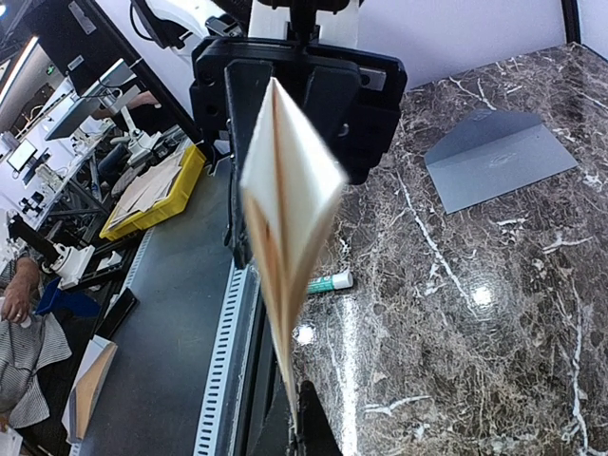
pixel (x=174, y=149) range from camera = 127.1 cm
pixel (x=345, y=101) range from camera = 11.5 cm
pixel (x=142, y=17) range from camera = 35.2 cm
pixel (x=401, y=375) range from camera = 31.2 cm
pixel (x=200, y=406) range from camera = 40.5 cm
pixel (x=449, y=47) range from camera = 58.0 cm
